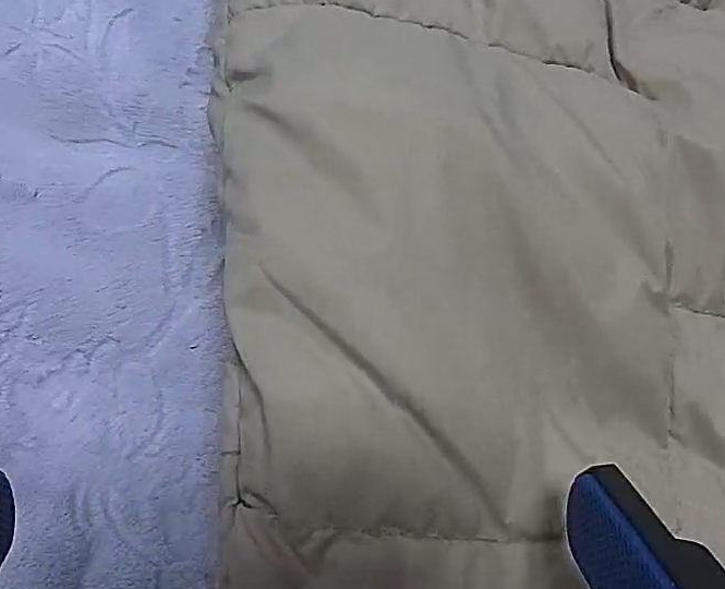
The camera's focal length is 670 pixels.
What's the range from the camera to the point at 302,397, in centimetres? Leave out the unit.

12.0

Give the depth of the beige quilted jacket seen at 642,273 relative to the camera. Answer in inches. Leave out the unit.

6.0

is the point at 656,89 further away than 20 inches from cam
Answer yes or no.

no

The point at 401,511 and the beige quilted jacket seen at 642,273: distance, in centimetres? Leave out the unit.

8.0

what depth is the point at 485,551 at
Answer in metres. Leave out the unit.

0.126

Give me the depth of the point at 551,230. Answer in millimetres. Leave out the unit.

144

